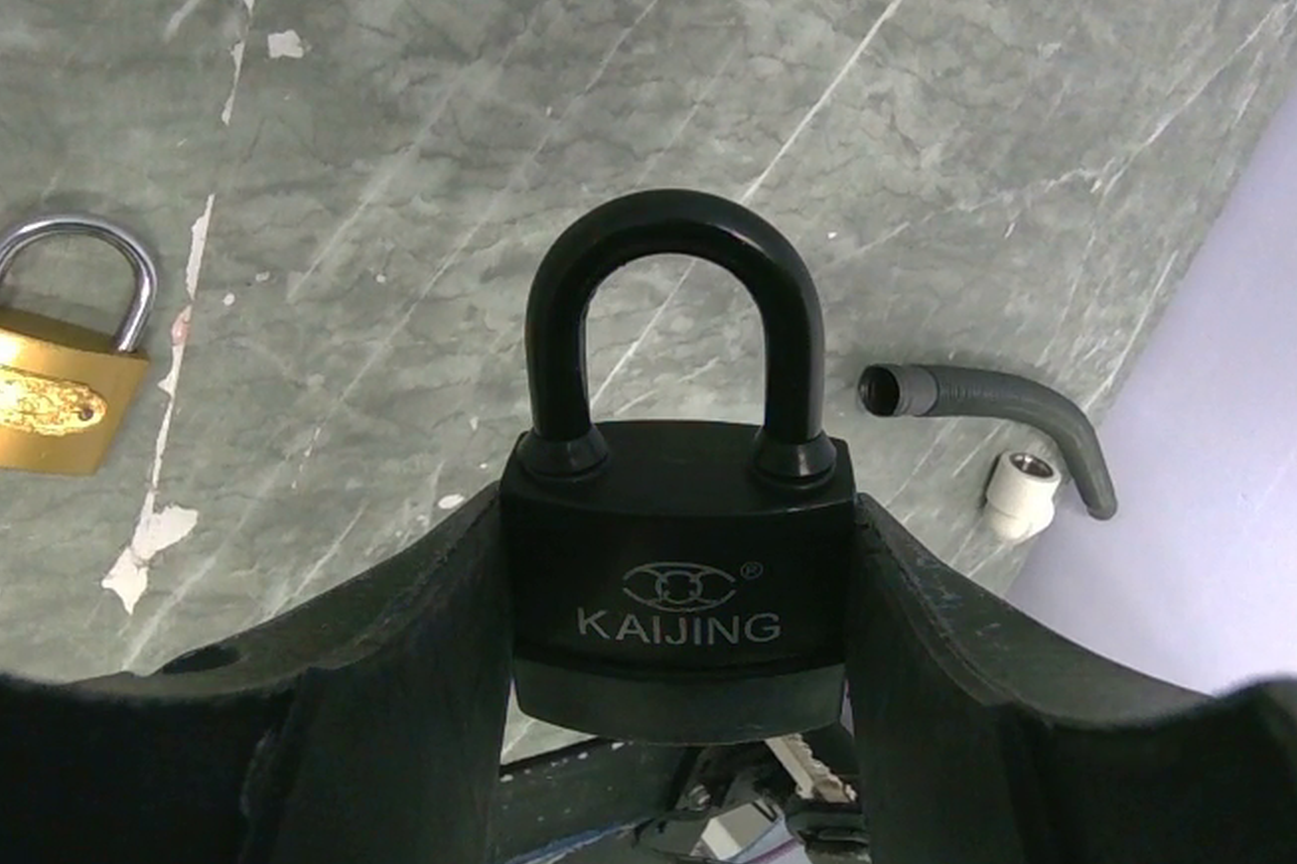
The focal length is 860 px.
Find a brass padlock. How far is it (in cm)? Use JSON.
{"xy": [22, 386], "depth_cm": 17.4}
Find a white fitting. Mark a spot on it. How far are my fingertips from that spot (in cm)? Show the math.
Where the fingertips would meet: pixel (689, 507), depth ≈ 14.9 cm
White fitting: pixel (1021, 489), depth ≈ 52.6 cm
Forward = object depth − fingertip depth = 52.6 − 14.9 = 37.7 cm
Right of the fingertips ≈ 18.9 cm
Down from the fingertips ≈ 3.3 cm
Straight-line distance = √(forward² + right² + down²) = √(37.7² + 18.9² + 3.3²) = 42.3 cm
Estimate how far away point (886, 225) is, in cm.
35.4
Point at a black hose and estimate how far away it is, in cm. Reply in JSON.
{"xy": [904, 390], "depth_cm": 37.9}
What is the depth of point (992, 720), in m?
0.07
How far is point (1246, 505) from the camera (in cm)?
61.7
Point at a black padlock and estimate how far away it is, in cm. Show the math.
Location: (676, 519)
Edges: (507, 466), (851, 466)
Size in pixels = 851 − 507 = 344 px
Actual size ≈ 5.2 cm
Depth = focal length × actual size ÷ size in pixels = 860 × 5.2 ÷ 344 = 13.0 cm
